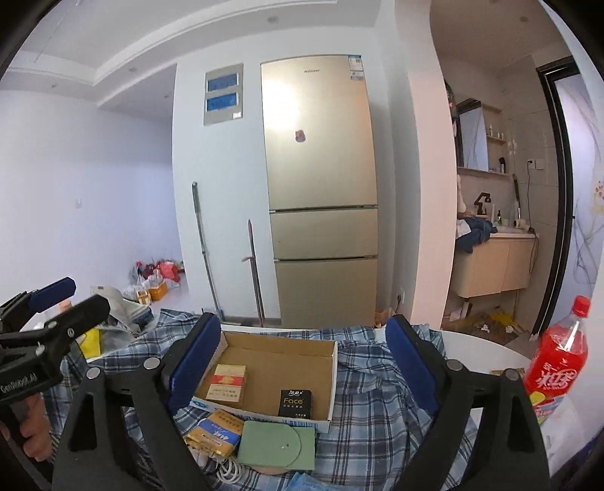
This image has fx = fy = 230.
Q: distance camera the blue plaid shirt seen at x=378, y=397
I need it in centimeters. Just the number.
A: 30.4
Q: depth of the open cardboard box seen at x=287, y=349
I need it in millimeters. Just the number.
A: 436
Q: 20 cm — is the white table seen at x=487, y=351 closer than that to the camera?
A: No
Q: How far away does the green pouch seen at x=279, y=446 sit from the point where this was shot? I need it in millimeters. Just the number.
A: 217
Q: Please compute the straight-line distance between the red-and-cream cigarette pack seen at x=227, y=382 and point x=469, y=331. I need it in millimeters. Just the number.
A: 1854
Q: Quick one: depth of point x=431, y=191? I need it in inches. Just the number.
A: 41.8
